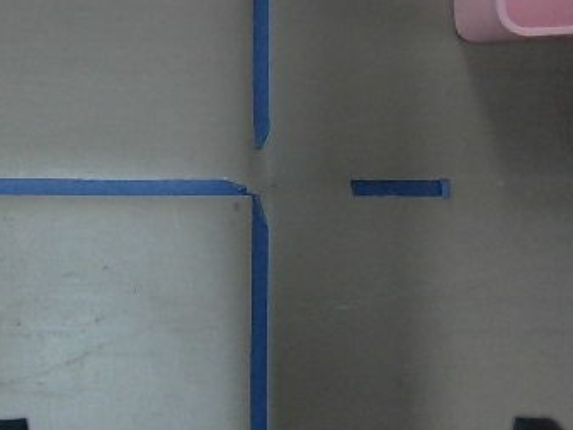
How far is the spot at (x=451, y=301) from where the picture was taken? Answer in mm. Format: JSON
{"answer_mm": 504}
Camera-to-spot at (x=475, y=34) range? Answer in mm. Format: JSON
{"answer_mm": 457}
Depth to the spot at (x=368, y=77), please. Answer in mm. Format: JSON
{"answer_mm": 487}
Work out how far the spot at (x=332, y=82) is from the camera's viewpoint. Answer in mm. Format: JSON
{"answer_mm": 486}
